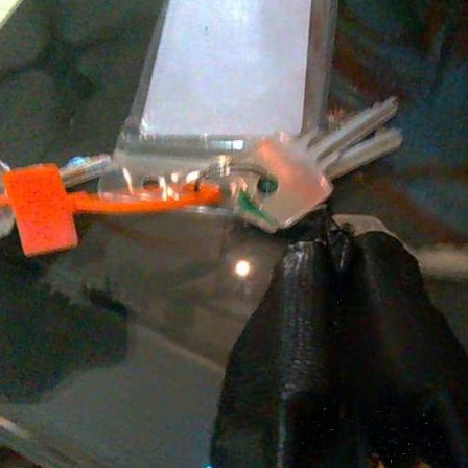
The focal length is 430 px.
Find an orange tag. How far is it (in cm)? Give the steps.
Position in the image: (43, 207)
Endpoints: (30, 167), (54, 250)
Apparent size = √((54 − 30)² + (250 − 167)²) = 86 px
True size ≈ 2.4 cm
Depth = focal length × true size ÷ apparent size = 430 × 2.4 ÷ 86 = 12.0 cm
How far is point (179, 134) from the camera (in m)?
0.124
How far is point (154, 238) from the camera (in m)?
0.118
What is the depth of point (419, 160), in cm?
11.6
